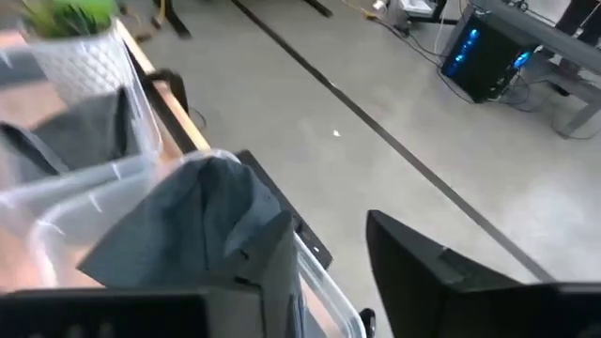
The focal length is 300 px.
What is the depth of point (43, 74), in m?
0.45
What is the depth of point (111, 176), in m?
0.30
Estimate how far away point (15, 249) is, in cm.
37.4
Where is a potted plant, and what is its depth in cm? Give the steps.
Position in the image: (69, 31)
Edges: (33, 55), (118, 36)
Span in the image = sqrt((118 - 33)**2 + (55 - 36)**2) = 87 px
Real span ~ 12.1 cm
Depth = focal length * real span / span in the image = 300 * 12.1 / 87 = 41.7 cm
